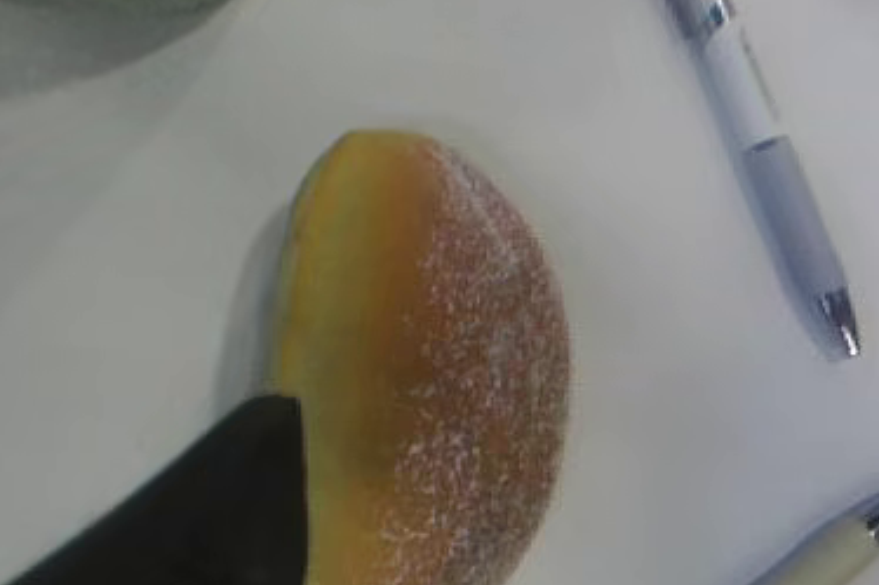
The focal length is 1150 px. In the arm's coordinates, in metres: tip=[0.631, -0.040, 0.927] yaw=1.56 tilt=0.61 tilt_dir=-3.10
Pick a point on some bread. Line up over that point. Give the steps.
Bread: at (419, 348)
Spot straight below the gripper: (622, 464)
Gap right in the picture ≈ -0.038 m
Gap up in the picture ≈ 0.021 m
Picture right, in the arm's axes = (cos(yaw), sin(yaw)) = (cos(1.56), sin(1.56)) = (0.011, 1.000)
Picture up, in the arm's axes = (-sin(yaw), cos(yaw)) = (-1.000, 0.011)
Move = gap right · picture right + gap up · picture up = -0.038 · (0.011, 1.000) + 0.021 · (-1.000, 0.011) = (-0.021, -0.038) m
Goal = tip + move = (0.631, -0.040) + (-0.021, -0.038) = (0.610, -0.078) m
Length of the move = √((-0.021)² + (-0.038)²) = 0.043 m
Lined up to begin with (within 0.02 m)? 0.043 ≥ 0.02, so no
